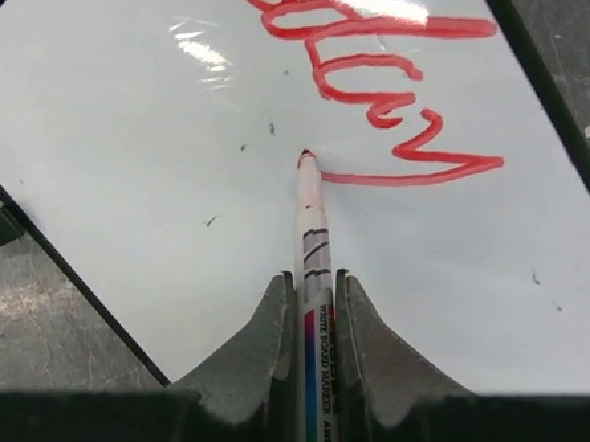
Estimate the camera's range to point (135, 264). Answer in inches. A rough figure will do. 10 inches
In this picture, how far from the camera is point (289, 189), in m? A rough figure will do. 0.20 metres
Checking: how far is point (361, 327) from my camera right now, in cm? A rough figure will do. 10 centimetres
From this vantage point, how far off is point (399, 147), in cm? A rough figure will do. 18 centimetres
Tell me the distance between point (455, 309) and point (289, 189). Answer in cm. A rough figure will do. 7 centimetres
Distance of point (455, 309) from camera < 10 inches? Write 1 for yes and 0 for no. 1
